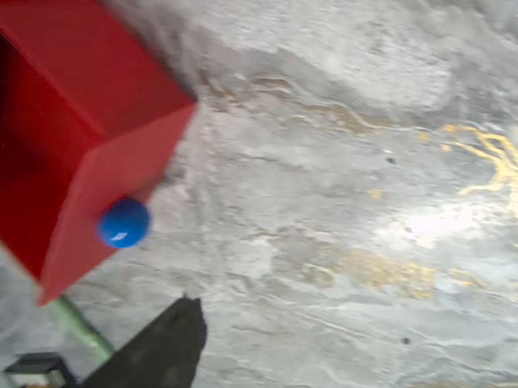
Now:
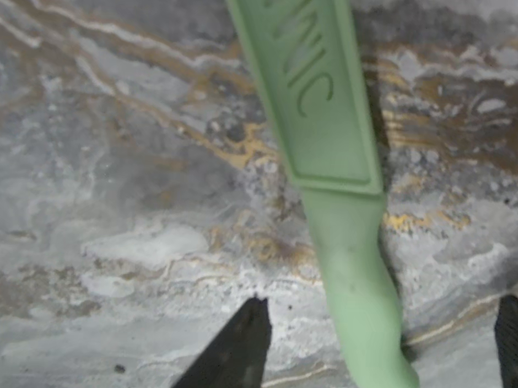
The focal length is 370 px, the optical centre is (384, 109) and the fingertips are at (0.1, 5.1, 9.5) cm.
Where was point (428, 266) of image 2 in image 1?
out of view
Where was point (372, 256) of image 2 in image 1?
out of view
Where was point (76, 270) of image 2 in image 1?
[438, 270]
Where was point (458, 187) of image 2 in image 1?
out of view
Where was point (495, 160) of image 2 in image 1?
out of view
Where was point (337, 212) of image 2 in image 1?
out of view
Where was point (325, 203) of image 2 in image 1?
out of view
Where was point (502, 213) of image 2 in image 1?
out of view
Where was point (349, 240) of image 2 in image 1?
out of view
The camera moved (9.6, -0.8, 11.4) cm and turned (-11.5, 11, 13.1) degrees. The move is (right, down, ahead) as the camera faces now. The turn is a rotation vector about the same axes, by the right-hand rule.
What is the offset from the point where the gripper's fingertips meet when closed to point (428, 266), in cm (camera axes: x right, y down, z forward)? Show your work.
In image 1: out of view, so can't triangulate
Depth by eye ≈ 9.7 cm
Right of the camera ≈ 1.2 cm
Down from the camera ≈ 3.9 cm
From the fingertips = (right, down, depth) - fingertips = (1.2, 3.9, 9.7) - (0.1, 5.1, 9.5) = (1.1, -1.2, 0.2) cm
Between the fingers? maybe
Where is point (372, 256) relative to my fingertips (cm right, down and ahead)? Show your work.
In image 1: out of view, so can't triangulate
Depth by eye ≈ 8.9 cm
Right of the camera ≈ -0.3 cm
Down from the camera ≈ 3.3 cm
From the fingertips = (right, down, depth) - fingertips = (-0.3, 3.3, 8.9) - (0.1, 5.1, 9.5) = (-0.4, -1.8, -0.6) cm
Between the fingers? no
